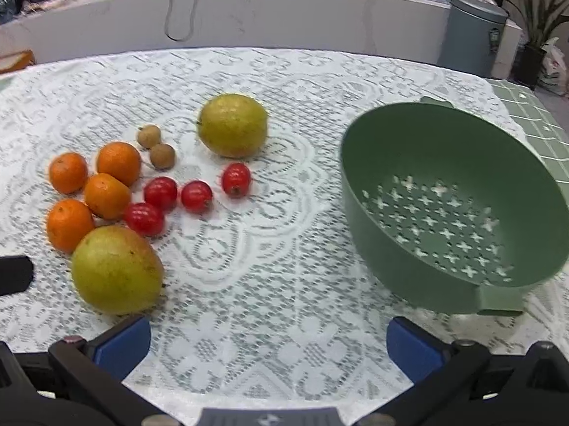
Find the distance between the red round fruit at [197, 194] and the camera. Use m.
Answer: Around 0.31 m.
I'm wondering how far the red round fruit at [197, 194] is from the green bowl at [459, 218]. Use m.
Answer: Looks like 0.24 m.
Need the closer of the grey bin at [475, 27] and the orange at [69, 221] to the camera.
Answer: Should be the orange.
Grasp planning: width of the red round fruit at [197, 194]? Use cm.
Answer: 3 cm, roughly.
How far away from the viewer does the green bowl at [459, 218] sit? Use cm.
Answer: Approximately 32 cm.
